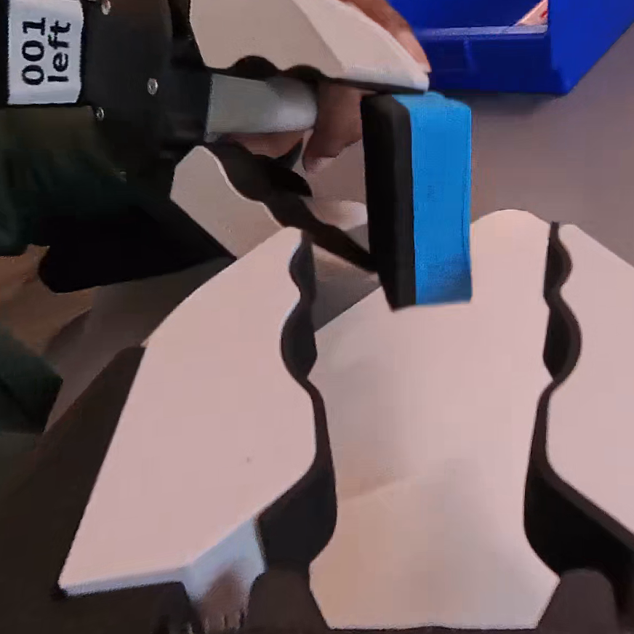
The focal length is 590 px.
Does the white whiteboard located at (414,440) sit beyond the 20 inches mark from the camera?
No

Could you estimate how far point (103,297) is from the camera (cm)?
41.7 centimeters

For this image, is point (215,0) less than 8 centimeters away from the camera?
No

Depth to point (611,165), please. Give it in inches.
11.2 inches

